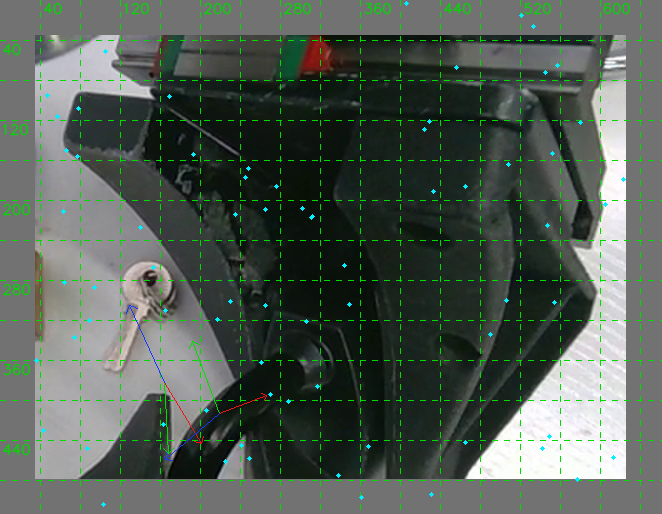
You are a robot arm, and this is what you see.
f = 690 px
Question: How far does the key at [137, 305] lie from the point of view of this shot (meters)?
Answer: 0.195

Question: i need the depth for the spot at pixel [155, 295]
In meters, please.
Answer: 0.196

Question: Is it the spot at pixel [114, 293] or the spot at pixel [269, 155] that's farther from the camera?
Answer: spot at pixel [114, 293]

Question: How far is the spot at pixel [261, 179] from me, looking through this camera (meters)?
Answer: 0.147

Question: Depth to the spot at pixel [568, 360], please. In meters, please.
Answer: 0.196

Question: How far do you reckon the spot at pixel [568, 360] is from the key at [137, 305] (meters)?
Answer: 0.121

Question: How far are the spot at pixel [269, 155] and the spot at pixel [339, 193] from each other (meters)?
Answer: 0.026

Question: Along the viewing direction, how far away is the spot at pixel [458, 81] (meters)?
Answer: 0.109

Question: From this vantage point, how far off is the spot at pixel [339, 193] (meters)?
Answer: 0.116

